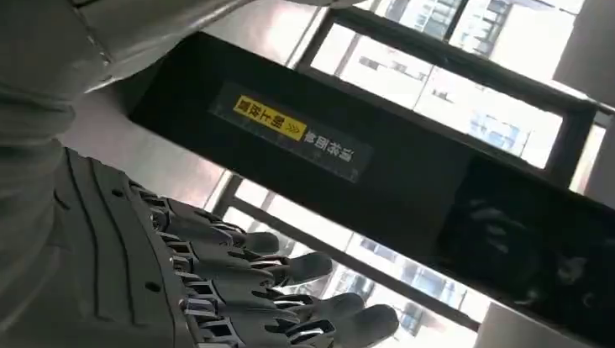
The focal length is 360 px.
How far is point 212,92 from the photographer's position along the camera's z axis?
47.0 centimetres

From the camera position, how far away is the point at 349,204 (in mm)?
418

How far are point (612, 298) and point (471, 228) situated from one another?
155 mm

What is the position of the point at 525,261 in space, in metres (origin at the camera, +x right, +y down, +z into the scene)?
(0.235, 0.094, 0.384)

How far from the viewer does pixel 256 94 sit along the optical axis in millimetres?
462

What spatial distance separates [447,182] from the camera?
1.346ft

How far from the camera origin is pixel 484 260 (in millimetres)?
388

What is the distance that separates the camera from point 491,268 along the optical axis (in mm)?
386

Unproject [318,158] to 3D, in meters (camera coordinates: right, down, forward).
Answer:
(0.013, -0.018, 0.434)

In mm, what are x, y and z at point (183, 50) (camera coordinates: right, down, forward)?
(-165, -164, 487)

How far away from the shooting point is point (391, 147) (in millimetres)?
426

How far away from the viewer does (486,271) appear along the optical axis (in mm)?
386

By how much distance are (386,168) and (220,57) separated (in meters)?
0.260

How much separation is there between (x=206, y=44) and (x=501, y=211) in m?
0.420

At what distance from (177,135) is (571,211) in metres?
0.468

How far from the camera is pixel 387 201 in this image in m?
0.413

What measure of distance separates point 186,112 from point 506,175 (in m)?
0.392

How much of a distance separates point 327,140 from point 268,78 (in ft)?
0.373
